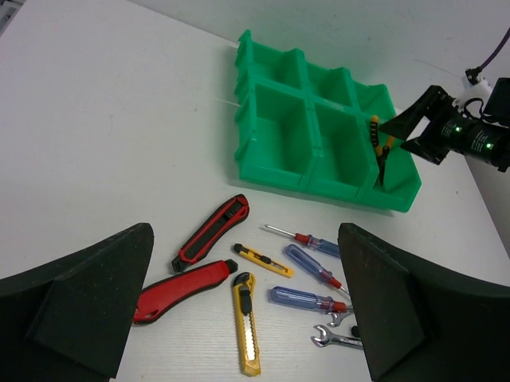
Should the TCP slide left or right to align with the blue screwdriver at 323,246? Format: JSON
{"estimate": "right"}

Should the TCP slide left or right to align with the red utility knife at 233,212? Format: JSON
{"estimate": "left"}

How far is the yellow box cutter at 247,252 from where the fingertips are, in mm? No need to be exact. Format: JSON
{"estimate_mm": 309}

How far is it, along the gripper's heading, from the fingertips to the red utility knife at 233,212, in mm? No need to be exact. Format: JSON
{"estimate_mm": 189}

